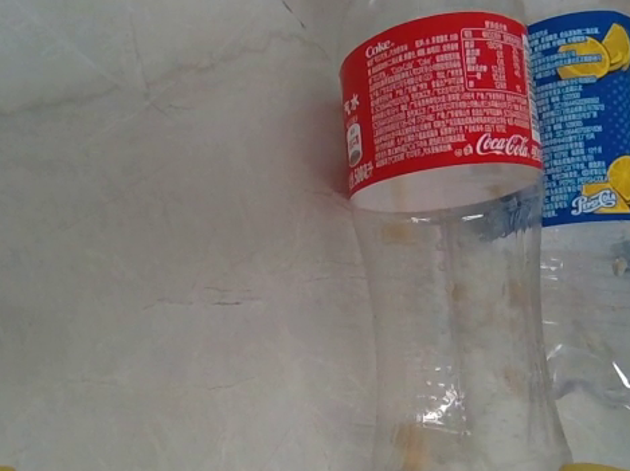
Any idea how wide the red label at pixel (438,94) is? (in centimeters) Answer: The red label at pixel (438,94) is approximately 5.7 centimeters in width.
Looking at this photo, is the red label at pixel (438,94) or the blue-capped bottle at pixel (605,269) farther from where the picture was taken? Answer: Comparing the red label at pixel (438,94) with the blue-capped bottle at pixel (605,269), the object at greater depth is the blue-capped bottle.
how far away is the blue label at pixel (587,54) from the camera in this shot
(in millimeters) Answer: The camera is separated from the blue label at pixel (587,54) by 188 millimeters.
